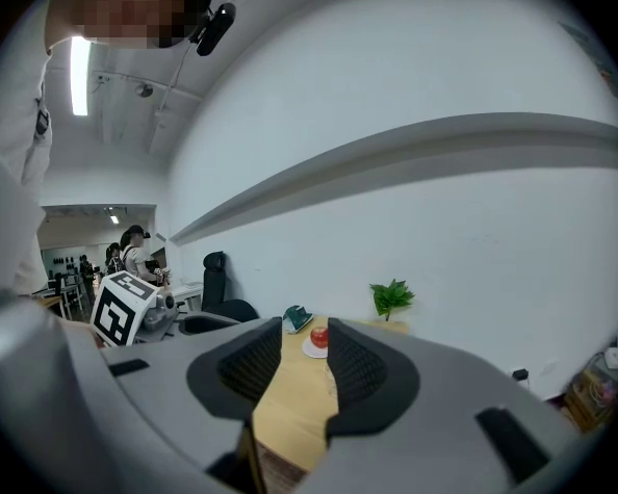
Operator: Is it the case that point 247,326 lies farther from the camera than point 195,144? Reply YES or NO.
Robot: NO.
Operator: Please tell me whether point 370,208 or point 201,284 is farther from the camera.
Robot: Point 201,284.
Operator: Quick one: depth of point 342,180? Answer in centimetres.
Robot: 71.6 cm.
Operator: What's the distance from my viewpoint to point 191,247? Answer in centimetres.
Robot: 192.1 cm.
